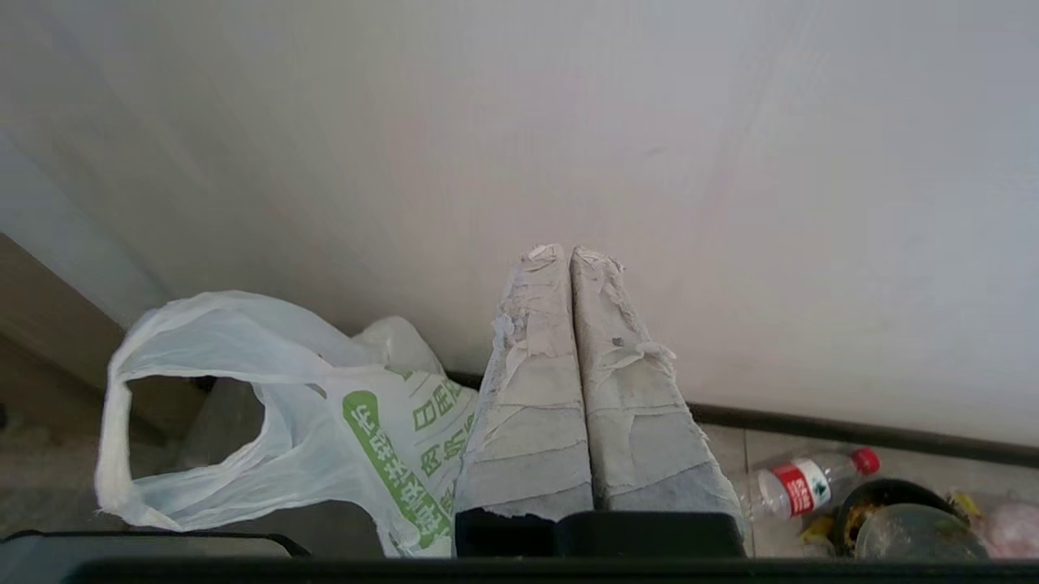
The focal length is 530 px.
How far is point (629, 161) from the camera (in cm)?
42.2
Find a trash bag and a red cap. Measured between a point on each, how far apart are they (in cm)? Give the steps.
Trash bag: at (359, 443), depth ≈ 42.1 cm
Red cap: at (864, 457), depth ≈ 70.6 cm
Difference across the image ≈ 60.4 cm
Depth difference = 70.6 - 42.1 = 28.5 cm
Distance = √(difference across the image² + depth difference²) = √(60.4² + 28.5²) = 66.8 cm
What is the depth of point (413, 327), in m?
0.687
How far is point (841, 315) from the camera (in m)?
0.539
